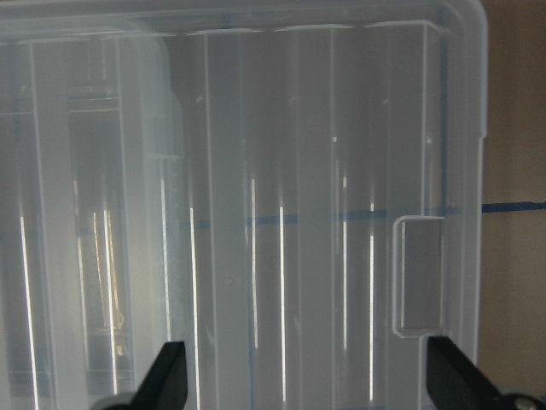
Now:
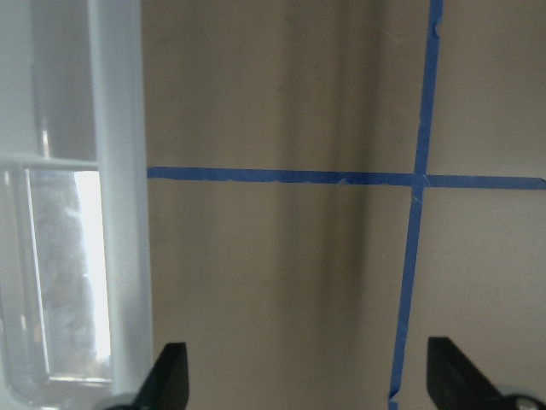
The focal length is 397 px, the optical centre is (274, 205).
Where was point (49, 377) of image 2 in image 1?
hidden
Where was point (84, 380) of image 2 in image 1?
hidden
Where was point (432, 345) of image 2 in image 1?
on the gripper
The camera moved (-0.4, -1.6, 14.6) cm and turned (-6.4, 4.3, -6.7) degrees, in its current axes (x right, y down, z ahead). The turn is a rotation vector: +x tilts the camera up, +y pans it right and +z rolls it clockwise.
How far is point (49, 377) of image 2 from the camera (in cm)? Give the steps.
In image 1: hidden, so can't triangulate
Estimated depth ≈ 34.1 cm
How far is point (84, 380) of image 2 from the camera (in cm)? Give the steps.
In image 1: hidden, so can't triangulate
Estimated depth ≈ 34.3 cm
